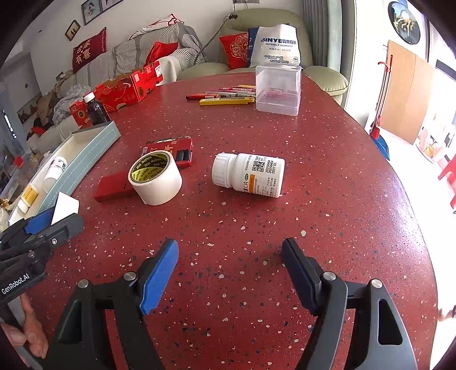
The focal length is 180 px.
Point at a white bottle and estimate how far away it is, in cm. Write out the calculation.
Pixel: (252, 174)
Edge pixels: (212, 167), (282, 178)
Size in pixels = sqrt((282 - 212)^2 + (178 - 167)^2) = 71 px
True size ≈ 5.6 cm
Distance = focal length * true size / size in pixels = 180 * 5.6 / 71 = 14.2 cm
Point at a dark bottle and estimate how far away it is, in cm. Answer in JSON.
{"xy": [99, 116], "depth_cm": 27.0}
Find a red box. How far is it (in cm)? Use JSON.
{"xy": [125, 90], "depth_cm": 36.4}
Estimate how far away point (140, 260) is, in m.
0.124
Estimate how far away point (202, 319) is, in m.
0.093
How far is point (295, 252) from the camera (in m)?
0.093
